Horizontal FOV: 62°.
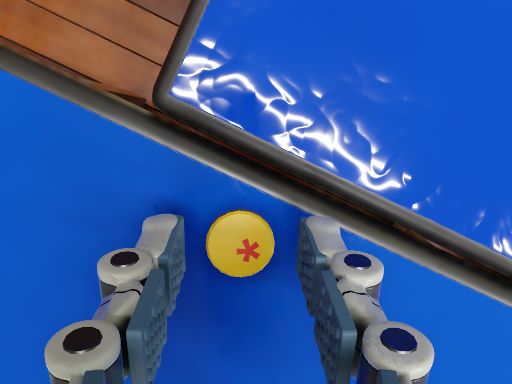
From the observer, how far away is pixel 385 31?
167 millimetres

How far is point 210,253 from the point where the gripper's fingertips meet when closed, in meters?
0.037

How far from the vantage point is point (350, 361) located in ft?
0.326

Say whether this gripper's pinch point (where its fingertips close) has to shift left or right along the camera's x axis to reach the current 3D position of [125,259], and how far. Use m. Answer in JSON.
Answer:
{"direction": "left", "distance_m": 0.032}

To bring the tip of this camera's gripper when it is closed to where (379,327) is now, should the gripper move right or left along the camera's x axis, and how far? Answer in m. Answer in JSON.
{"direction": "right", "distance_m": 0.033}

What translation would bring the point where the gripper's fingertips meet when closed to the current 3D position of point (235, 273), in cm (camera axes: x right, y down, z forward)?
(-0.4, 0.8, 3.7)

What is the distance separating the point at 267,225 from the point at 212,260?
0.087ft

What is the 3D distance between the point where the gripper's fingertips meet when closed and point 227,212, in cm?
3.9

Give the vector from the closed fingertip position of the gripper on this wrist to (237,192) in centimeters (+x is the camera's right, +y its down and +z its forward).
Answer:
(-0.3, -2.5, 3.7)

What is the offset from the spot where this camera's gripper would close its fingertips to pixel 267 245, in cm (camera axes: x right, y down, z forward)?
(0.9, -0.4, 3.5)

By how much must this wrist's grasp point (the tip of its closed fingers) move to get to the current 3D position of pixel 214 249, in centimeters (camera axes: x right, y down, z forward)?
(-1.2, -0.2, 3.5)

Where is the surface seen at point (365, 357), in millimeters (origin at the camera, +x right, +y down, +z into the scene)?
(24, 36, 92)

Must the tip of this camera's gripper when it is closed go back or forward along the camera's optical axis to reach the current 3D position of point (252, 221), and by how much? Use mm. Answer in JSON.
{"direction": "forward", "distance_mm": 33}

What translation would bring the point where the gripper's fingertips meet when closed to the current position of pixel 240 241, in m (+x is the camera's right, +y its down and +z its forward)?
(-0.002, -0.005, 0.034)

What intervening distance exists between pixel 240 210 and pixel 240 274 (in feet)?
0.087

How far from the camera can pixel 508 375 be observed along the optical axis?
194mm

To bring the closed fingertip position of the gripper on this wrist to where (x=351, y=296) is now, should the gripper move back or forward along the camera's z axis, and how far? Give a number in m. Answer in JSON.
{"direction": "back", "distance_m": 0.030}

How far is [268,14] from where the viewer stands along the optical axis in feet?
0.537

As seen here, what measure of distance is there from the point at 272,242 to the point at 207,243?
26 mm

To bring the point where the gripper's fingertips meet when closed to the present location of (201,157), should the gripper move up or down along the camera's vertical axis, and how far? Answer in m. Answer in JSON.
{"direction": "up", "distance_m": 0.039}
